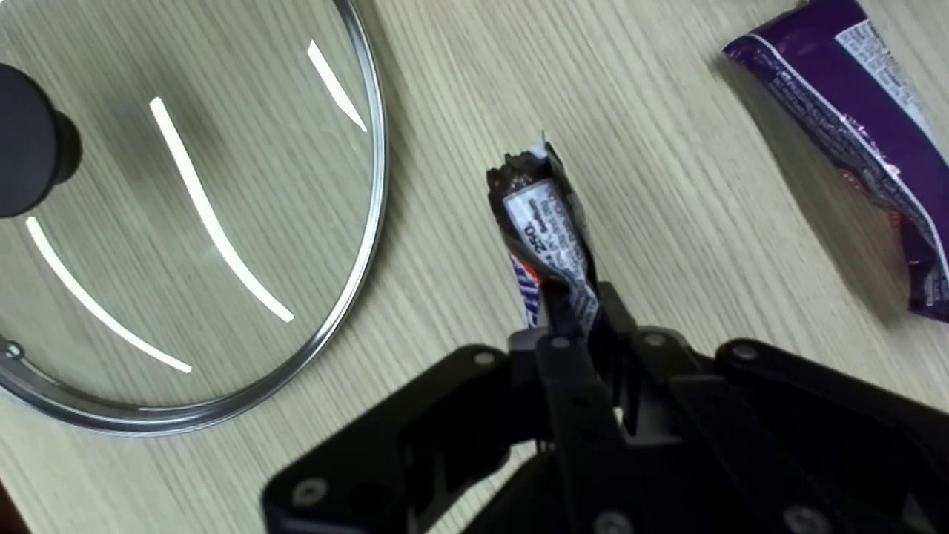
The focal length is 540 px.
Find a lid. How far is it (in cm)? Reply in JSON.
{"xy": [193, 128], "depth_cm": 26.1}
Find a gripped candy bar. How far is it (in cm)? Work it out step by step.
Position in the image: (535, 205)
Opposite edges: (509, 254), (584, 231)
Span in the image = sqrt((584 - 509)^2 + (254 - 231)^2) = 78 px
Real span ≈ 2.3 cm
Distance from the camera = focal length * real span / span in the image = 540 * 2.3 / 78 = 15.9 cm
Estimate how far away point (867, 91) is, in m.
0.192
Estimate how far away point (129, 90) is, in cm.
26.4
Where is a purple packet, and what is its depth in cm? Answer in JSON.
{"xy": [815, 54], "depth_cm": 19.5}
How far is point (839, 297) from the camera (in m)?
0.223
